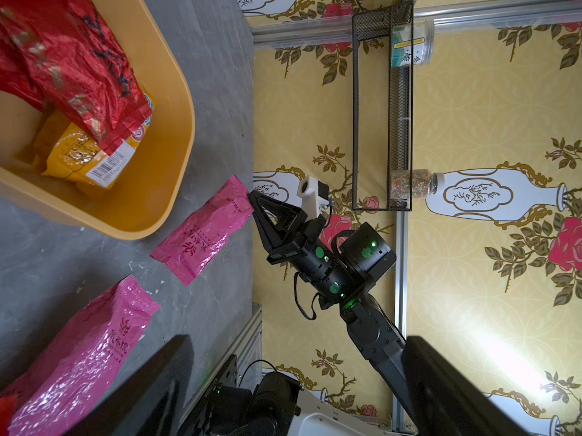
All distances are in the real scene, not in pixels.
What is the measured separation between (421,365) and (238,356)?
56.2 cm

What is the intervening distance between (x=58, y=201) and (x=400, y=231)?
661mm

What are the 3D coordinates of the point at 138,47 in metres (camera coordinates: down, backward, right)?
(-0.142, -0.213, -0.136)

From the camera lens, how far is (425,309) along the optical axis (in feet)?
2.202

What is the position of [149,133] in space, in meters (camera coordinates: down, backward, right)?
(-0.083, -0.253, -0.148)

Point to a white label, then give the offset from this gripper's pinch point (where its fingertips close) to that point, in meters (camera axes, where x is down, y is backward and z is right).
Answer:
(110, 166), offset (-0.089, -0.108, -0.153)

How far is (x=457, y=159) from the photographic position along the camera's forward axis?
63.9 cm

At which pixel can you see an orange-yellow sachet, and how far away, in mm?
(71, 154), 180 mm

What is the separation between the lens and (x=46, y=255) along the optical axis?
18.6 cm

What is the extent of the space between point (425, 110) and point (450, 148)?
0.117 m

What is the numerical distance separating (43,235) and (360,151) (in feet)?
2.102

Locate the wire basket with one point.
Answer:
(376, 113)

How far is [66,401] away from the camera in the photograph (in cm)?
16.9

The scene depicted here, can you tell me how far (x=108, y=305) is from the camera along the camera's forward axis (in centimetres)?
19.6

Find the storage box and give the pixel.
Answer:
(172, 113)

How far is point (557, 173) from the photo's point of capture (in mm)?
605

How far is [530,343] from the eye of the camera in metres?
0.635

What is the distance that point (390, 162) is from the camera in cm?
58.0

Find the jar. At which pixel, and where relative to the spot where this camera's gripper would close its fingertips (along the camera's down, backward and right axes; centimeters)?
(409, 45), offset (-40.9, -43.5, 26.2)

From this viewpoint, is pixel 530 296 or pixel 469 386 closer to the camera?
pixel 469 386

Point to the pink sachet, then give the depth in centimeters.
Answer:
(203, 230), 28.9 centimeters

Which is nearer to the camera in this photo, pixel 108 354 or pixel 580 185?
pixel 108 354

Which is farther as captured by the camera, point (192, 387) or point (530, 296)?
point (530, 296)
